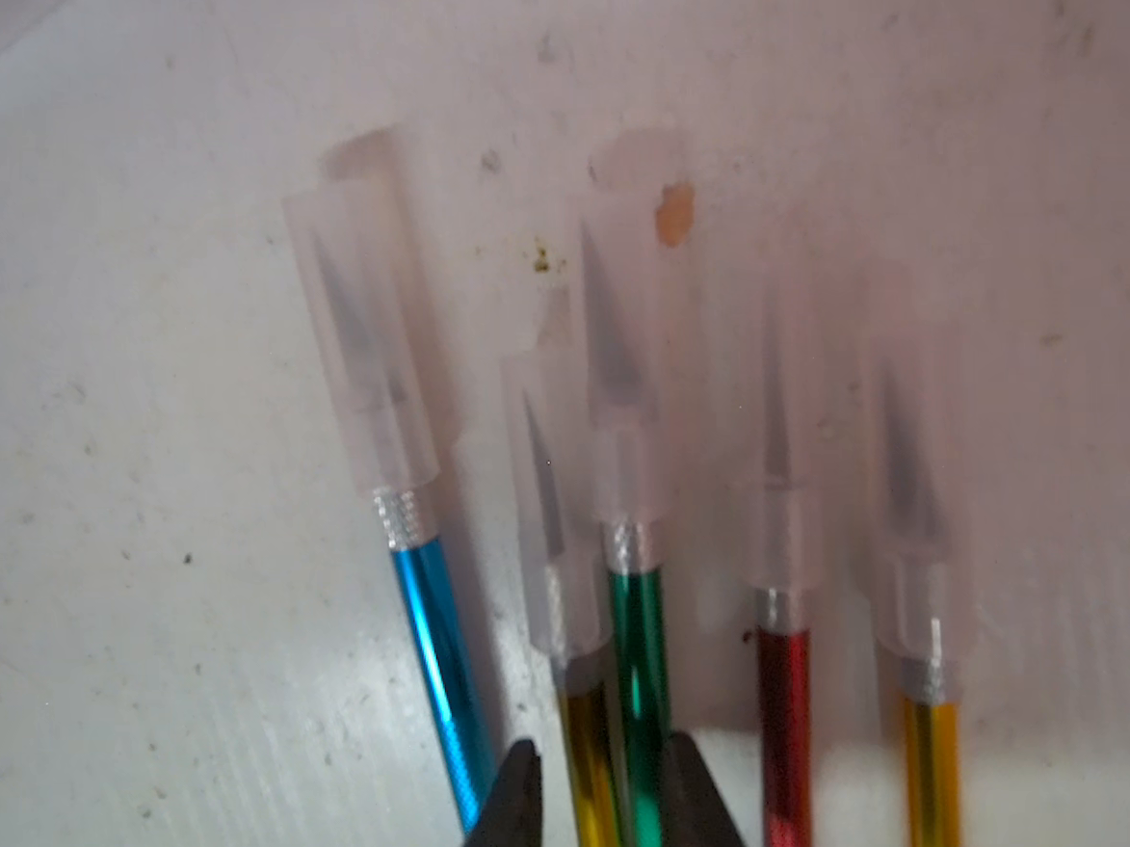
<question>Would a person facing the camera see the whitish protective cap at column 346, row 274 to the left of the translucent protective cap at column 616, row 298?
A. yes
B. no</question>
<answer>B</answer>
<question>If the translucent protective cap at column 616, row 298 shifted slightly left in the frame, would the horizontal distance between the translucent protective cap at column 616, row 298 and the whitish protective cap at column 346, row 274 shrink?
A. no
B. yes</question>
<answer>B</answer>
